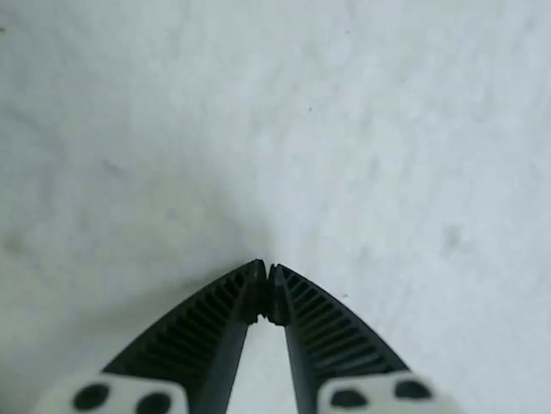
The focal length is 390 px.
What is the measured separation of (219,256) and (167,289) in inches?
0.76

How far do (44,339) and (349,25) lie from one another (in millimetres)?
138

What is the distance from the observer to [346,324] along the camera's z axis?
0.095 m

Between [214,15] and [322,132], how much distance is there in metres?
0.049

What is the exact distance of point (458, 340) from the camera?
5.91 inches

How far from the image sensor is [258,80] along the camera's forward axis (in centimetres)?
12.5

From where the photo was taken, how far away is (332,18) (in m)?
0.128

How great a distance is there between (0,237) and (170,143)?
0.056m

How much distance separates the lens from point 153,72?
120 mm

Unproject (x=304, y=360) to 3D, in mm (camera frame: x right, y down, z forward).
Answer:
(6, 34, 86)

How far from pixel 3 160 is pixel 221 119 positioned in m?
0.063

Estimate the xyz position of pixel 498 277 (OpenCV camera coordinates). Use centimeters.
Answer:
(8.7, 2.7, 15.1)

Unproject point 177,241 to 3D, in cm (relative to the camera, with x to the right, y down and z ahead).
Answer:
(-3.1, 1.1, 12.6)

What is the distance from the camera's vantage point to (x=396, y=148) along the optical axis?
0.135 meters

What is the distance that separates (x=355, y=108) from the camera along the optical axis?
0.131m

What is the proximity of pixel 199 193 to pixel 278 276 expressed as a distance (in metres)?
0.037

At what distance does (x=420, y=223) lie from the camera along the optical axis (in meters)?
0.140

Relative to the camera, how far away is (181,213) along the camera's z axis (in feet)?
0.411
